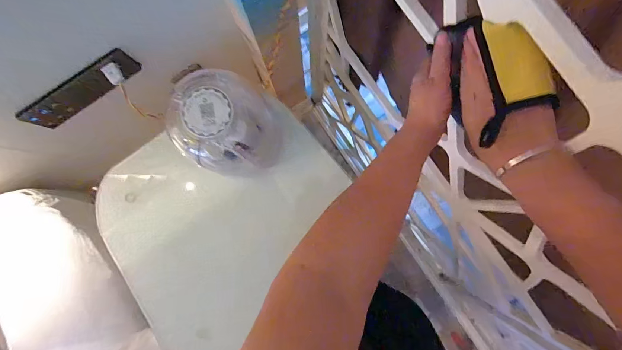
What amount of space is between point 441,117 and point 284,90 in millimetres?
857

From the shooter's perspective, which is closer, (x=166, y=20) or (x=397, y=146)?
(x=397, y=146)

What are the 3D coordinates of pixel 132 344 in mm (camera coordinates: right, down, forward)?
(-412, 390, 682)

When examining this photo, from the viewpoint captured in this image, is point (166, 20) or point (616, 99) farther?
point (166, 20)

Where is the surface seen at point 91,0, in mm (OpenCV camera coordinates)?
(-572, -454, 773)

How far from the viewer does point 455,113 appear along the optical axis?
0.354 m

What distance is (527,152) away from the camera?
30.6 centimetres

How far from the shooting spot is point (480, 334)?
3.736ft

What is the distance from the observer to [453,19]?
329mm

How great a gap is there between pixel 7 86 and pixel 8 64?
88 millimetres

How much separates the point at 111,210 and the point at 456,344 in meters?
1.267

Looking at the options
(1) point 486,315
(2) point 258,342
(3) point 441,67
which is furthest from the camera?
(1) point 486,315

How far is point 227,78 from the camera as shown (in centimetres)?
49.6

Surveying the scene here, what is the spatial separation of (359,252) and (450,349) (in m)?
1.154

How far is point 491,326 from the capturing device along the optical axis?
1126mm

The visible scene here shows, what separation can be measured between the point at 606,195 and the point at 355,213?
9.02 inches

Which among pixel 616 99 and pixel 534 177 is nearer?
pixel 616 99

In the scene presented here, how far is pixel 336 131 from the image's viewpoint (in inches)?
47.27

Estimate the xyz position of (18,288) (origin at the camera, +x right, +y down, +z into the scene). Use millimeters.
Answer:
(-780, 303, 788)

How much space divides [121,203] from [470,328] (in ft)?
4.196

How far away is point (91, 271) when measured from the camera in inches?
31.68

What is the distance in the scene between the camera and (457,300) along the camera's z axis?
3.800ft

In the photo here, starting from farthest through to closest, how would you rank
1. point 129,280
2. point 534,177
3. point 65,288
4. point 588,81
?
point 65,288 → point 129,280 → point 534,177 → point 588,81
